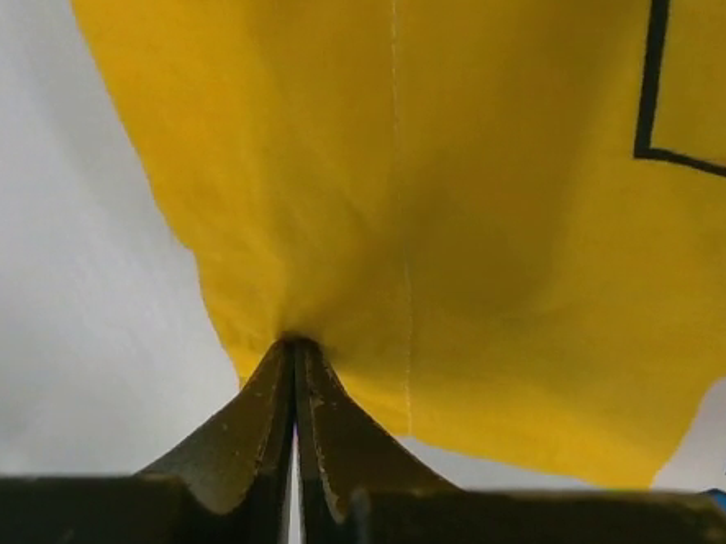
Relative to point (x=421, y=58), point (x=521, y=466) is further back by 7.0 centimetres.
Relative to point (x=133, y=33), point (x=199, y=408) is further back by 10.0 centimetres.
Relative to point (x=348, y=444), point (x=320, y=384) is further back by 2.5 centimetres.
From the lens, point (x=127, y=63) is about 9.7 centimetres away.
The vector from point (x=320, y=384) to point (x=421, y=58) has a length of 5.6 centimetres.
